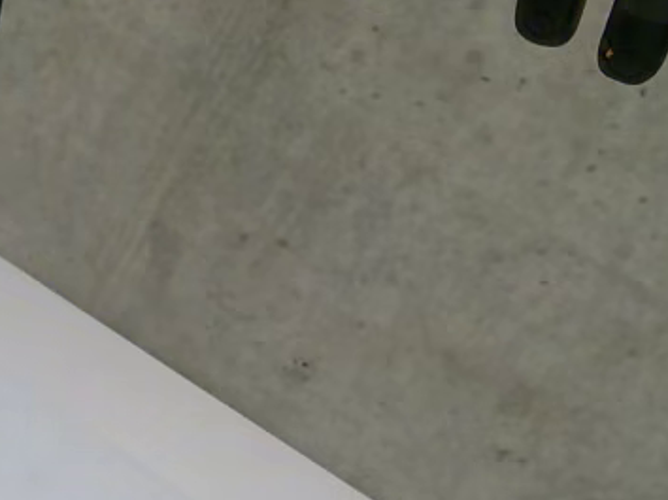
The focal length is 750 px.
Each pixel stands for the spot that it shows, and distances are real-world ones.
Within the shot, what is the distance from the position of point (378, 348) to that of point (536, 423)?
0.521 ft

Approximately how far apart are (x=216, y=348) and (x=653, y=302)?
0.41 meters

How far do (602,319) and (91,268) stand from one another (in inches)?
19.36

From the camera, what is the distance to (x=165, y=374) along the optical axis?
0.72m

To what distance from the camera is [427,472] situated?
2.312ft

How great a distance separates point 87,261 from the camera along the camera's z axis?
0.75m

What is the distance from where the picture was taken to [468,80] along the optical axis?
0.66 meters

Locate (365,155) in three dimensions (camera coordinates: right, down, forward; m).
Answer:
(0.028, -0.086, 0.683)

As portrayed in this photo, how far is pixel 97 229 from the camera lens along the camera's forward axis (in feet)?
2.44

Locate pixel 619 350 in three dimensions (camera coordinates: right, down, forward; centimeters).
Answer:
(25.1, 8.8, 65.9)

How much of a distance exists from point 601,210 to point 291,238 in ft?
0.91

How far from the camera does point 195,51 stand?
70.2 cm

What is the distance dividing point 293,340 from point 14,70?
39.1 centimetres

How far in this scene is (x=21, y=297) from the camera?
0.71 metres

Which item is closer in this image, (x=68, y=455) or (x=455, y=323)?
(x=68, y=455)

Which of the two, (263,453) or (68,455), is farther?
(263,453)

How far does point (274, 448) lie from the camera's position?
2.304ft

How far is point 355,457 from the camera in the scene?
2.350 feet

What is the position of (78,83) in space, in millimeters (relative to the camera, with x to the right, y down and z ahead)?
(-253, -164, 729)

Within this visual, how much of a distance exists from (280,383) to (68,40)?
39.6 cm
